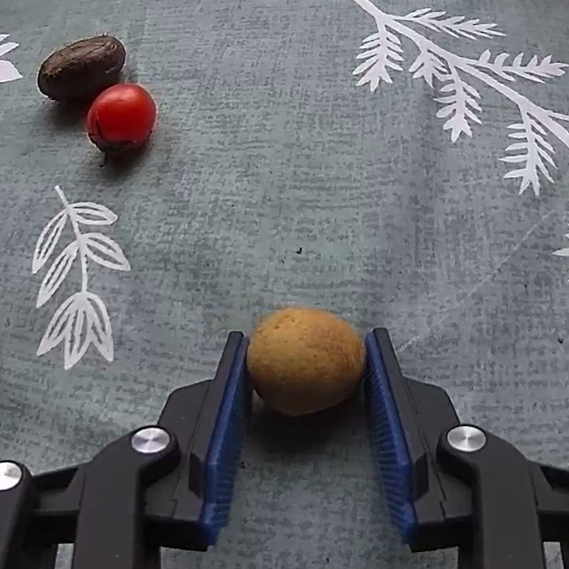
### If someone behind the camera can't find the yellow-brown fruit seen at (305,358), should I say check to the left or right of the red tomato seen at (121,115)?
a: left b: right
b

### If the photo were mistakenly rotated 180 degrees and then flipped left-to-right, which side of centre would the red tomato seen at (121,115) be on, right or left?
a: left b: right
a

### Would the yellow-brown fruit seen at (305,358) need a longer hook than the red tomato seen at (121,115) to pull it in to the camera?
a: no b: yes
a

